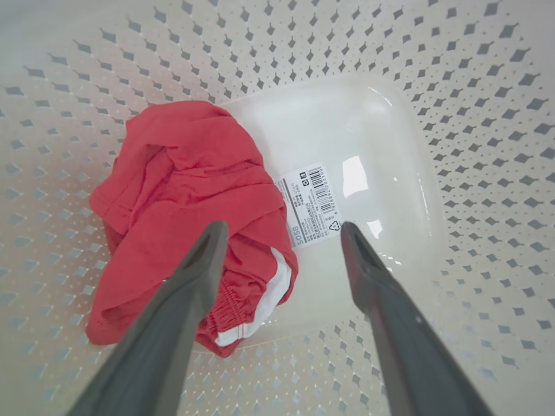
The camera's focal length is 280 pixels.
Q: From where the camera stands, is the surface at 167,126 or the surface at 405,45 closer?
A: The surface at 167,126.
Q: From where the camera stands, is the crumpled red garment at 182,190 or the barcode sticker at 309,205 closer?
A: The crumpled red garment.
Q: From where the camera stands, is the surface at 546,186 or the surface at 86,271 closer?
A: The surface at 546,186.
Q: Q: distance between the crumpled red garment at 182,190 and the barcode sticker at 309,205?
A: 12.0 cm.
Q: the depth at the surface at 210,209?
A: 17.7 cm.
